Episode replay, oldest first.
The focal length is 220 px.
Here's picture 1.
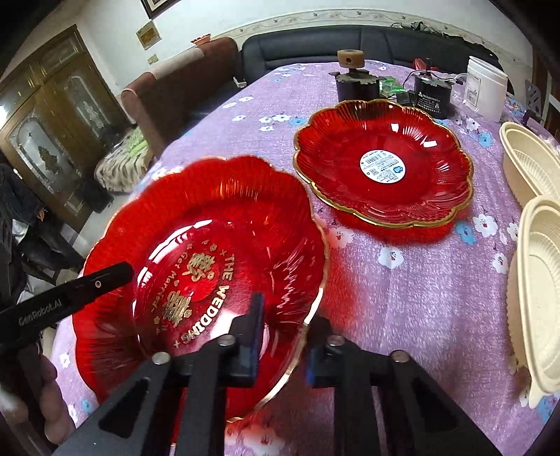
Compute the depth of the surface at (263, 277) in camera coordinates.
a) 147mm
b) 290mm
a) 147mm

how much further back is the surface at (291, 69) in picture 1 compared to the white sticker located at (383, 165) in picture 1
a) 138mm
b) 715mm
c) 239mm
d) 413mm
c) 239mm

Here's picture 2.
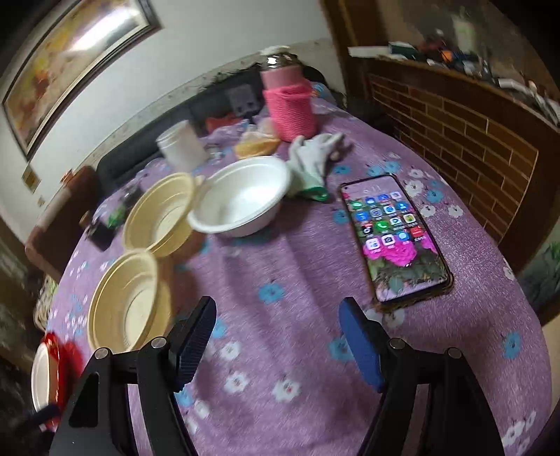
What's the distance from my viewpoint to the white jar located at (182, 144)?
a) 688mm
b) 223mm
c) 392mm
c) 392mm

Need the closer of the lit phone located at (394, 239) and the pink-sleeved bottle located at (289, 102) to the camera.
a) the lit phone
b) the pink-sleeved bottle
a) the lit phone

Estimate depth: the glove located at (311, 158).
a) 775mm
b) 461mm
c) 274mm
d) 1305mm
c) 274mm

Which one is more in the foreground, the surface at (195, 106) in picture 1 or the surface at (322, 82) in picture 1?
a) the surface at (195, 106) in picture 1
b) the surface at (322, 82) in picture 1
b) the surface at (322, 82) in picture 1

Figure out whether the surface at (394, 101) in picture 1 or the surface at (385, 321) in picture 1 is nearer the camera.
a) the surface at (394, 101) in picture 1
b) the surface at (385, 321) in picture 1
b) the surface at (385, 321) in picture 1

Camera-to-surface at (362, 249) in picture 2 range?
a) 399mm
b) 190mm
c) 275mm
b) 190mm

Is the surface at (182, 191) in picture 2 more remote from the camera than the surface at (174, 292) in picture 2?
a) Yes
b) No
a) Yes

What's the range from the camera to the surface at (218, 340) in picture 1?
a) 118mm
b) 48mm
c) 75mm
c) 75mm

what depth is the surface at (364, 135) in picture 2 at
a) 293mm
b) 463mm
a) 293mm

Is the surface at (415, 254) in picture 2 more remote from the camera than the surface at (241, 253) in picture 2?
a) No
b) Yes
a) No

